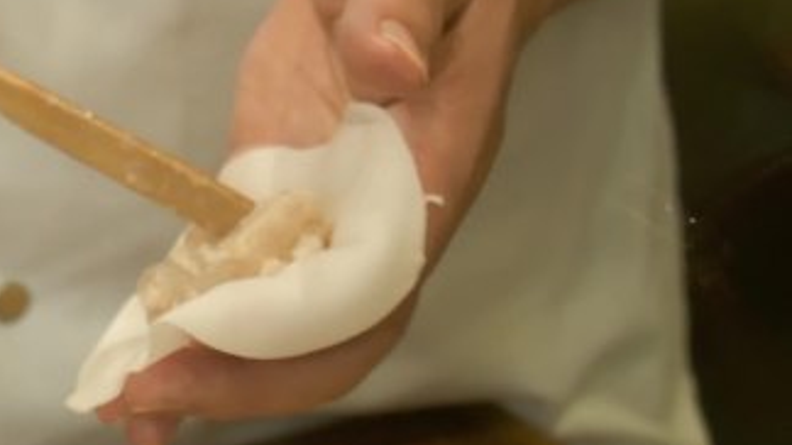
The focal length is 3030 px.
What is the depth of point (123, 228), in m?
0.881
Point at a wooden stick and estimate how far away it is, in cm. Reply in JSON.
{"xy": [91, 140], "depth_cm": 78.2}
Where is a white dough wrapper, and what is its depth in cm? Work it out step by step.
Position in the image: (304, 284)
Endpoints: (72, 409), (414, 172)
Apparent size = √((414 − 72)² + (409 − 172)²) = 416 px
Real size ≈ 10.6 cm
Depth = focal length × real size ÷ apparent size = 3030 × 10.6 ÷ 416 = 77.2 cm
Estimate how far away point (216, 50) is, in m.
0.879
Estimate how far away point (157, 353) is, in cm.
77.7
